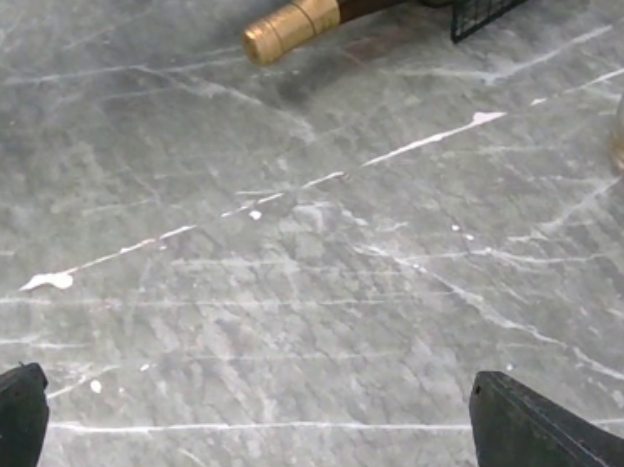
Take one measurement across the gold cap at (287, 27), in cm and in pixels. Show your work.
True span ≈ 6.9 cm
Endpoints: (246, 51), (337, 0)
Apparent span = √((337 - 246)² + (51 - 0)²) = 104 px
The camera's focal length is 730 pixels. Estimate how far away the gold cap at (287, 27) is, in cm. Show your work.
Depth = focal length · true span / apparent span = 730 · 6.9 / 104 = 48.4 cm
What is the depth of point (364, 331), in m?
0.405
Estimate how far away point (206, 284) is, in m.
0.435
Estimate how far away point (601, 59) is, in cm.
49.1
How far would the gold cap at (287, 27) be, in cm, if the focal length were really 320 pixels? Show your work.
Depth = focal length · true span / apparent span = 320 · 6.9 / 104 = 21.2 cm
